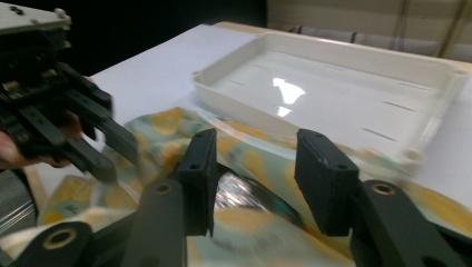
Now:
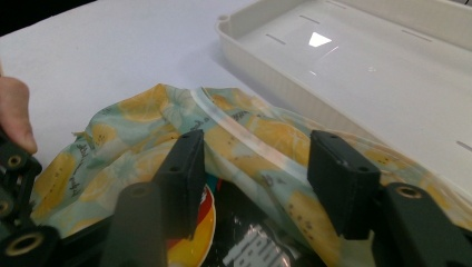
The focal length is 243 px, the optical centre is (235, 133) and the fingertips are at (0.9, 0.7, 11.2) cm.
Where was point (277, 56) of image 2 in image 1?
[241, 94]
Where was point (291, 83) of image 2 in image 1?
[256, 112]
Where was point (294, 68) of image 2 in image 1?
[254, 100]
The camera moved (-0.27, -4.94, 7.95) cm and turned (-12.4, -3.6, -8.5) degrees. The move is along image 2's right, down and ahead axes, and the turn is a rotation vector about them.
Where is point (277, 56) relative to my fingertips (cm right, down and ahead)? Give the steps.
In image 1: (241, 94)
Lens distortion: small
With the camera's turn undone = (241, 94) rotated by (12.4, 3.6, 8.5) degrees = (267, 40)
Shift in y = 40 - 56 = -16 px
Pixels from centre = 40 - 133 = -93 px
Depth = (focal length * move down - pixels from centre * move ahead) / shift = (243 * (-4.94) - (-93) * 7.95) / (-16) = (-1200.42 - (-739.35)) / (-16) = -461.07 / (-16) = 28.8 cm
Right of the camera = (x - centre x) * depth / focal length = (277 - 235) * 28.8 / 243 = 5.0 cm
Down from the camera = (y - centre y) * depth / focal length = (56 - 133) * 28.8 / 243 = -9.1 cm
Offset = (right, down, depth) - fingertips = (5.0, -9.1, 28.8) - (0.9, 0.7, 11.2) = (4.1, -9.8, 17.6) cm
Between the fingers? no
